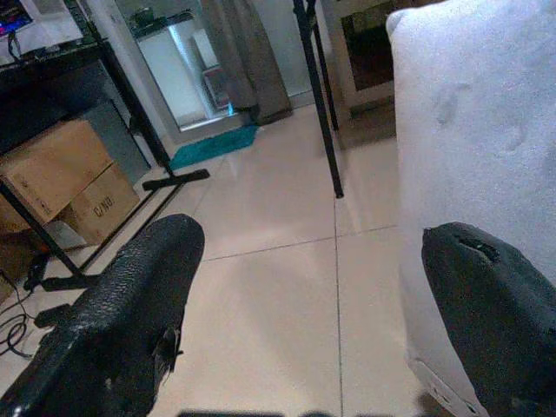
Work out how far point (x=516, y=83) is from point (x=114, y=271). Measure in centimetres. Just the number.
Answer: 26.8
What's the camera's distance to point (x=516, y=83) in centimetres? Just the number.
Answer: 23.4
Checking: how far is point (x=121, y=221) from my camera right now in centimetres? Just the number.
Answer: 141.8
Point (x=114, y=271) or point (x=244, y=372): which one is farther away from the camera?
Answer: point (x=244, y=372)
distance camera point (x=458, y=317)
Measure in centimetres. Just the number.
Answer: 8.6
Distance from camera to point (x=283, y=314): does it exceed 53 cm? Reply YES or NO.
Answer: YES.
